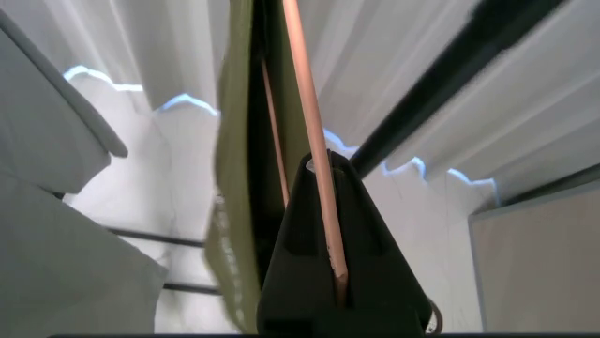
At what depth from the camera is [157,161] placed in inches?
45.33

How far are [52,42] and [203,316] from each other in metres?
1.10

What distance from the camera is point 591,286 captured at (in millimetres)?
892

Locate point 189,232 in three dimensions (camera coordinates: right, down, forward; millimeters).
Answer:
(-380, 229, 1068)

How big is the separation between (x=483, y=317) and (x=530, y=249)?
334 millimetres

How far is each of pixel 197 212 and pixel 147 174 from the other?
0.781 feet

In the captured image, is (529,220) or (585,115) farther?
(529,220)

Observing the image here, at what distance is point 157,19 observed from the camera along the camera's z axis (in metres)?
0.90

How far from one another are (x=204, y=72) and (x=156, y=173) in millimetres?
414

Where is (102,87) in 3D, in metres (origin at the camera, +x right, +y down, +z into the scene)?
(-0.795, -0.325, 1.226)

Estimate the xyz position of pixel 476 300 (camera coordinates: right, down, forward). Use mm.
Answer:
(731, 544, 1217)

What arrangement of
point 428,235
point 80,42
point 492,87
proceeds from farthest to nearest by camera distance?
point 428,235 → point 80,42 → point 492,87

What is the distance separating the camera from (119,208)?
1.05 metres

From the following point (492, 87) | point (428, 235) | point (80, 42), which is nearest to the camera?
point (492, 87)

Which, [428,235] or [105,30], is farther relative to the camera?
[428,235]

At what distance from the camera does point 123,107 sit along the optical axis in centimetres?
121.2

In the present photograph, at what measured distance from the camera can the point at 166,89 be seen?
1191mm

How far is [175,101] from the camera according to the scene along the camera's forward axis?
1.27 meters

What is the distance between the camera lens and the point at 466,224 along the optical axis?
1.36 meters

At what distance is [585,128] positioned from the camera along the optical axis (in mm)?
1007

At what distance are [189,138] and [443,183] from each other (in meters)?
1.16

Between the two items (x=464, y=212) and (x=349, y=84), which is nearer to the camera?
(x=349, y=84)

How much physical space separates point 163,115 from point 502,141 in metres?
1.31
